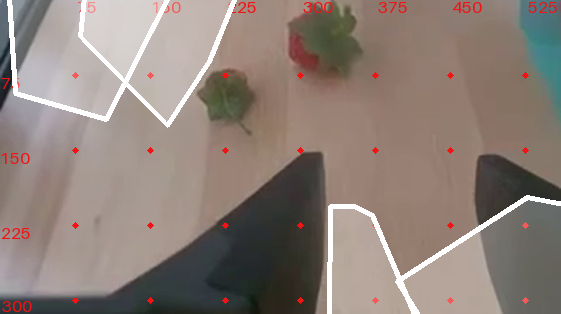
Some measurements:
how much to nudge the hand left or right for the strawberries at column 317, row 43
left: 3.0 centimetres

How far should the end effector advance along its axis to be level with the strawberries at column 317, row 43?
18.3 centimetres

